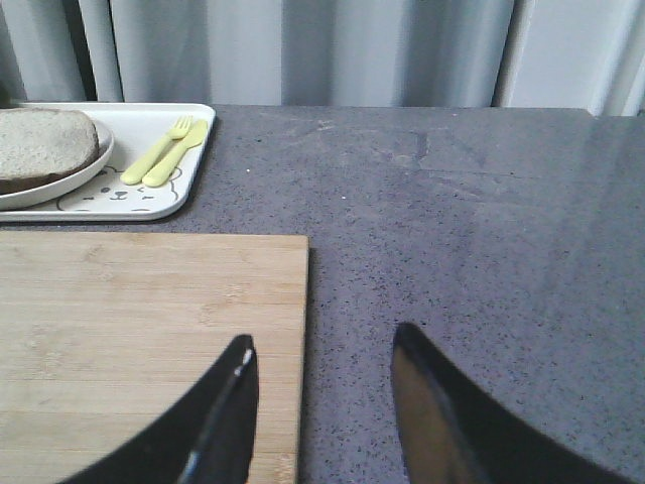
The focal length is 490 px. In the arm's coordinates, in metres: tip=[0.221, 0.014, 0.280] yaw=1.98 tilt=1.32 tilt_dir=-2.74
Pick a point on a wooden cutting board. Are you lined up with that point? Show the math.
Wooden cutting board: pixel (150, 324)
Spot straight below the gripper: below the image
Offset right in the image ≈ -0.123 m
Offset up in the image ≈ 0.168 m
Image right, in the arm's axes = (cos(yaw), sin(yaw)) = (cos(1.98), sin(1.98)) = (-0.398, 0.917)
Image up, in the arm's axes = (-sin(yaw), cos(yaw)) = (-0.917, -0.398)
Move = offset right · image right + offset up · image up = -0.123 · (-0.398, 0.917) + 0.168 · (-0.917, -0.398) = (-0.105, -0.180) m
Target = tip + move = (0.221, 0.014) + (-0.105, -0.180) = (0.116, -0.166) m
Distance to move = √((-0.105)² + (-0.180)²) = 0.208 m
Lined up (within 0.02 m)? 0.208 ≥ 0.02, so no
